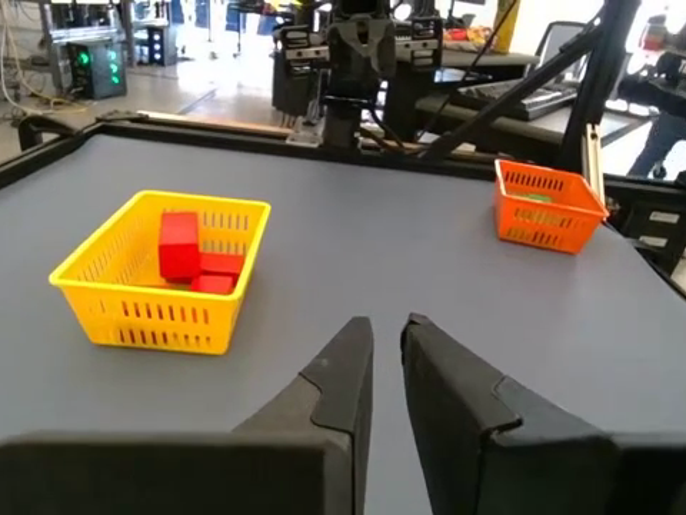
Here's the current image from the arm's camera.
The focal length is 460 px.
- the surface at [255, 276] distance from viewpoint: 41.6 cm
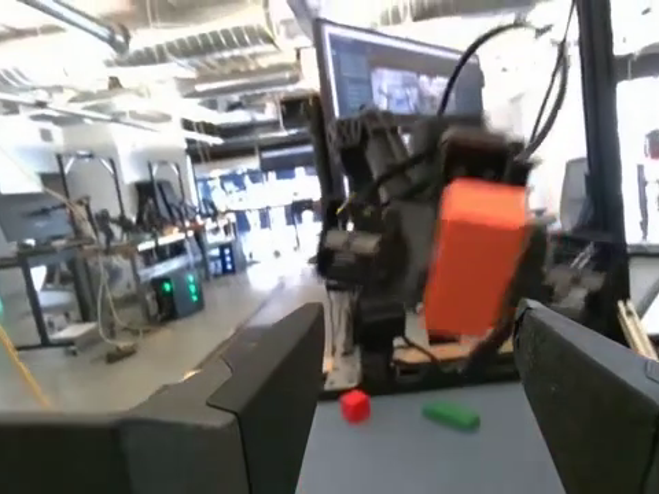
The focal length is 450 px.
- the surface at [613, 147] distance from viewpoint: 58.6 cm
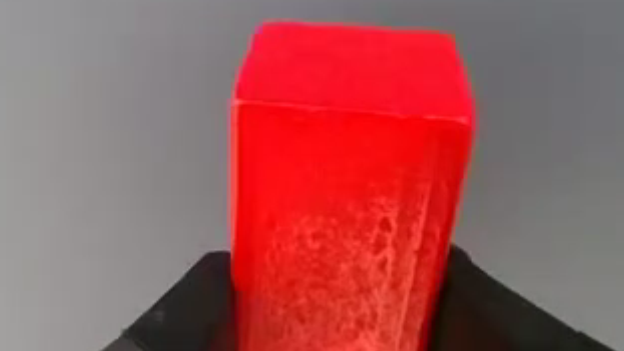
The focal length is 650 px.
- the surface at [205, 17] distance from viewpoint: 13.9 cm
